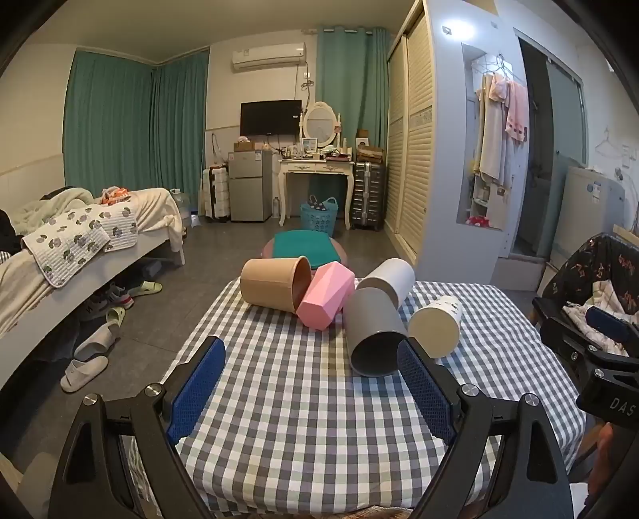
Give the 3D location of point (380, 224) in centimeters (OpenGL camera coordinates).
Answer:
(74.1, 51.0, -250.3)

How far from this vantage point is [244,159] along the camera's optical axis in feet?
7.73

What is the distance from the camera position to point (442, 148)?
1.07 m

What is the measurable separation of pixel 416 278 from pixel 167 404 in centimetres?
157.9

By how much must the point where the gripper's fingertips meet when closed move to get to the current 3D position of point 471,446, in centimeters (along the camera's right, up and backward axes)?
(4.3, -1.1, 8.9)

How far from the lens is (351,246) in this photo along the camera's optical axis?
2.08 metres

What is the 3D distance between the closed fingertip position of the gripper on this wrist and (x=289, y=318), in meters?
0.23

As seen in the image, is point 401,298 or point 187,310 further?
point 187,310

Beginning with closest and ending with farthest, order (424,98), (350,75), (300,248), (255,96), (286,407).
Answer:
1. (286,407)
2. (300,248)
3. (424,98)
4. (350,75)
5. (255,96)

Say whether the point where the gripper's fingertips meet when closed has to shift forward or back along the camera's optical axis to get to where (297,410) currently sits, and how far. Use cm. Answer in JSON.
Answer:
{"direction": "forward", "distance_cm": 8.8}

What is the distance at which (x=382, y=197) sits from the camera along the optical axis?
233.2 cm

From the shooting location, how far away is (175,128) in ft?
8.53

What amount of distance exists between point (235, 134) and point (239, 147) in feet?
1.44

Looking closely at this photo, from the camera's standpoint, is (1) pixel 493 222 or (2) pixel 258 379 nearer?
(2) pixel 258 379

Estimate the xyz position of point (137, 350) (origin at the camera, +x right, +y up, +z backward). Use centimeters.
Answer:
(-78.6, -35.4, -88.0)

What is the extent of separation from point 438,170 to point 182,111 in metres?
3.24

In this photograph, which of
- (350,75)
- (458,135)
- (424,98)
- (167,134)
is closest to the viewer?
(458,135)

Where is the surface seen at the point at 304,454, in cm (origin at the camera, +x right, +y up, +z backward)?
(-0.5, -15.9, -17.3)

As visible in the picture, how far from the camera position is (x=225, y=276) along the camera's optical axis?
5.089 feet

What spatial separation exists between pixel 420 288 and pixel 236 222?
8.501 ft

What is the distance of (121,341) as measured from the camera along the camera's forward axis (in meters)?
0.91

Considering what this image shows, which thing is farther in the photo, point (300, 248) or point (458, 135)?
point (458, 135)

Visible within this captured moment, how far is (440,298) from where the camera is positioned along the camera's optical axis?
31.6 centimetres

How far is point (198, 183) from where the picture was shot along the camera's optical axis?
2.92 m

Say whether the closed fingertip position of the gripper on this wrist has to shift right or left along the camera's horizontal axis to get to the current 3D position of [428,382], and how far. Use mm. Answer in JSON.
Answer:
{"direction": "right", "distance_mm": 43}

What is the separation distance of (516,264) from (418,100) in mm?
1396

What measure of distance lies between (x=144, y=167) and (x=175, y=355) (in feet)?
10.14
